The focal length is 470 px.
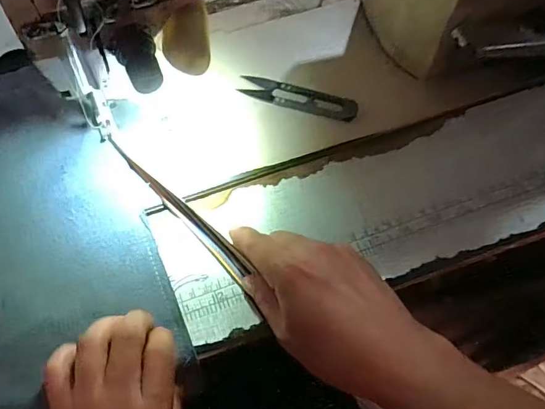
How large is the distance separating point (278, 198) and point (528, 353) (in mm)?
554

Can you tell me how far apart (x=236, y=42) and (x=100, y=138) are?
157 mm

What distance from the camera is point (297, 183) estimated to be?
15.04 inches

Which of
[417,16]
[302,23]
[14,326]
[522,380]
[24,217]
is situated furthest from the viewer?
[522,380]

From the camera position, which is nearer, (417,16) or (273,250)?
(273,250)

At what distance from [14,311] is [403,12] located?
1.265 ft

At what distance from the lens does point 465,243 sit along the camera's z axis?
1.226ft

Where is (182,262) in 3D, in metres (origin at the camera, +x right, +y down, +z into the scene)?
(-0.068, 0.044, 0.343)

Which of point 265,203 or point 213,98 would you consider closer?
point 265,203

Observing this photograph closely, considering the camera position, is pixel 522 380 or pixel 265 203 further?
pixel 522 380

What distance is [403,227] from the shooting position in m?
0.380

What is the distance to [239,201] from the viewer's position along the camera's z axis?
1.210ft

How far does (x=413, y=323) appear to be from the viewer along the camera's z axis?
0.937ft

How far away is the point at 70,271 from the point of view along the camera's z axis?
327 millimetres

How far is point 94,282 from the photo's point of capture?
326 millimetres

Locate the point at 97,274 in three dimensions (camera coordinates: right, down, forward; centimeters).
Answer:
(-13.0, 5.1, 32.9)

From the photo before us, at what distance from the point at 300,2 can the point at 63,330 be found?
0.370 metres

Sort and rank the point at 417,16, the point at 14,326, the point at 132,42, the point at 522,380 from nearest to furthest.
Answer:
the point at 132,42
the point at 14,326
the point at 417,16
the point at 522,380

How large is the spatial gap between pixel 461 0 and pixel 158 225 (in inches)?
10.96

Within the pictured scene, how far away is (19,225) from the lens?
335 mm

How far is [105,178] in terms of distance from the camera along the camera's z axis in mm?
364

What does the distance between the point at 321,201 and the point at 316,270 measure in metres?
0.109

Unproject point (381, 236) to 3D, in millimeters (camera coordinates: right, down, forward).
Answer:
(82, 25, 372)
